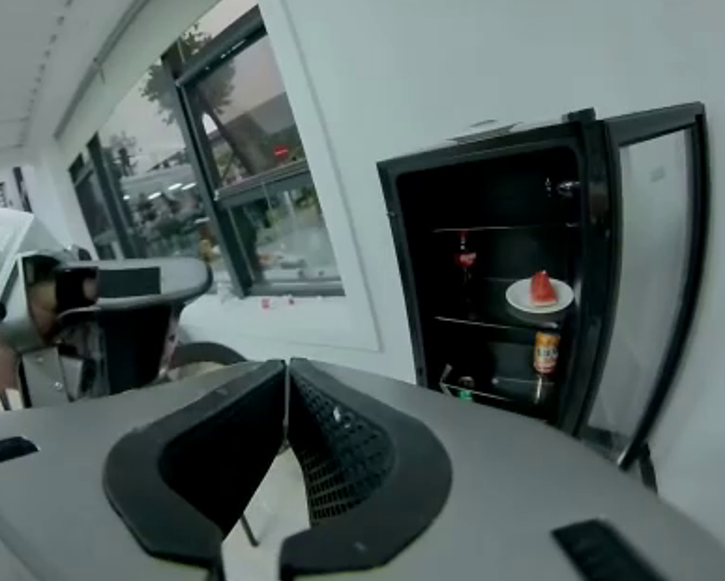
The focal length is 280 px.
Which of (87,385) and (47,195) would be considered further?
(47,195)

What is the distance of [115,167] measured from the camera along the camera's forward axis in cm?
175.3

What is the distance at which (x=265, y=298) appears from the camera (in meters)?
1.67

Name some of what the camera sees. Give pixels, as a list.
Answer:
- can [544,351]

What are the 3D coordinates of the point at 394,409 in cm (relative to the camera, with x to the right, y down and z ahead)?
(1.0, 3.4, 8.4)

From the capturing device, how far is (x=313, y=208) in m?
1.38

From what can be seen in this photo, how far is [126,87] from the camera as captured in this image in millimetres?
1219

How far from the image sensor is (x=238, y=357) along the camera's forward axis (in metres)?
1.07

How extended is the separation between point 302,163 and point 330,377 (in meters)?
1.30

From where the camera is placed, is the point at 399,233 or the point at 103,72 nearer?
the point at 399,233

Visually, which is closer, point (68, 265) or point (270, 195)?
point (68, 265)

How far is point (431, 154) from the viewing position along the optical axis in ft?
1.53

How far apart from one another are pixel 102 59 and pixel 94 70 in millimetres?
190

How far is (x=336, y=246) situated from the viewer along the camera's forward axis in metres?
1.06

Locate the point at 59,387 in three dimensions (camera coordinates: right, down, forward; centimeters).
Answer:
(-17.8, 7.3, 11.4)

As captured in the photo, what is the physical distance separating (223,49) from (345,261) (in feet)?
4.14

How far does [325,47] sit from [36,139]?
169.77 inches

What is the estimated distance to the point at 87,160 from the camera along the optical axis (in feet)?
6.02
